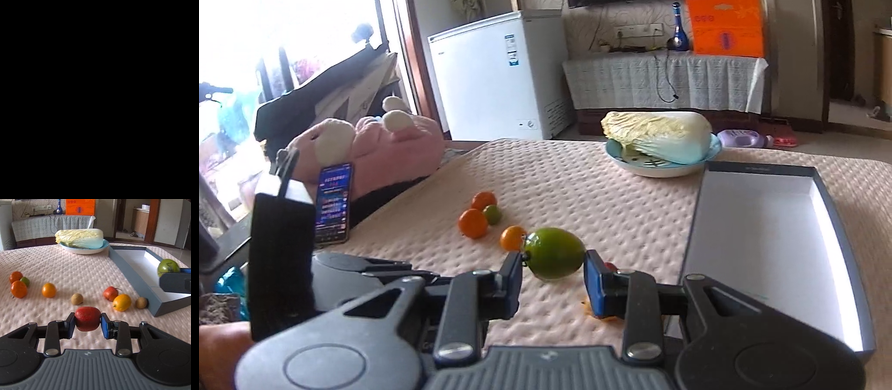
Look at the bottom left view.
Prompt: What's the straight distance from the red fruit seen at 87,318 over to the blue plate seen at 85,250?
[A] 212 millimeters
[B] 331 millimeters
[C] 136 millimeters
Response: B

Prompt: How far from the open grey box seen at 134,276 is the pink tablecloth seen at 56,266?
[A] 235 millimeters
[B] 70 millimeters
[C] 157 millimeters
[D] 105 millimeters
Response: A

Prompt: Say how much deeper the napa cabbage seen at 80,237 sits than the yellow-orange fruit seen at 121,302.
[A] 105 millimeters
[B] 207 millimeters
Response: B

